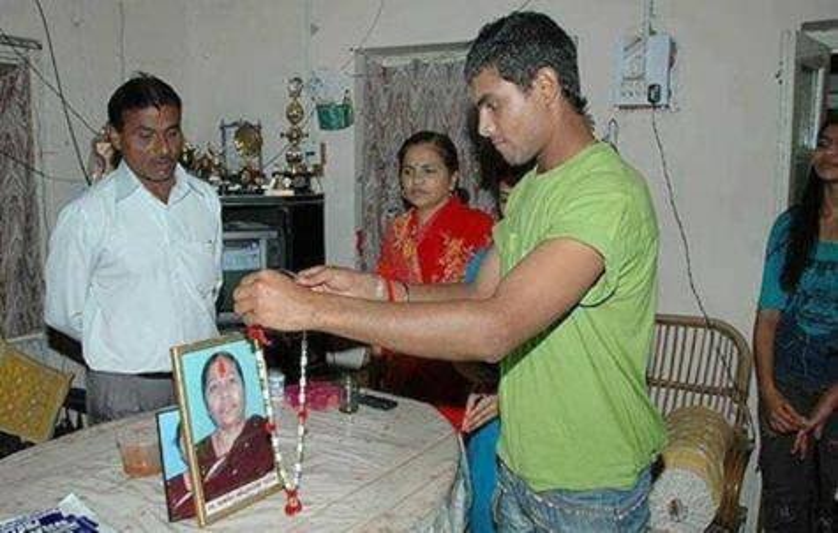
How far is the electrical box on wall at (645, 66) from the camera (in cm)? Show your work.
Opposite edges: (644, 35), (644, 108)
True size ≈ 33.2 cm
Apparent size = 108 - 35 = 73 px
Focal length ≈ 730 px
Distance = focal length × true size / apparent size = 730 × 33.2 / 73 = 332.0 cm
